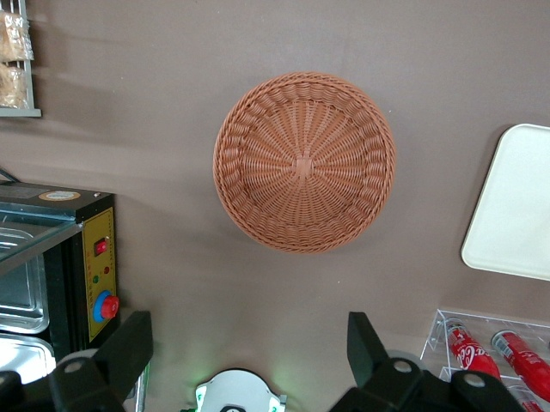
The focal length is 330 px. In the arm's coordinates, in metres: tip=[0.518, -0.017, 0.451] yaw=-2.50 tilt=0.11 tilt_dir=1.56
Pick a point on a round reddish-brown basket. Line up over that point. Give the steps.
Round reddish-brown basket: at (304, 154)
Where the gripper would land: (285, 177)
Gap right in the picture ≈ 0.032 m
Gap up in the picture ≈ 0.041 m
Picture right, in the arm's axes = (cos(yaw), sin(yaw)) = (cos(-2.50), sin(-2.50)) = (-0.801, -0.598)
Picture up, in the arm's axes = (-sin(yaw), cos(yaw)) = (0.598, -0.801)
Move = gap right × picture right + gap up × picture up = 0.032 × (-0.801, -0.598) + 0.041 × (0.598, -0.801) = (-0.001, -0.052) m
Target = tip + move = (0.518, -0.017) + (-0.001, -0.052) = (0.517, -0.069) m
Distance to move = √((-0.001)² + (-0.052)²) = 0.052 m
Lined up before moving (within 0.02 m)? 0.052 ≥ 0.02, so no
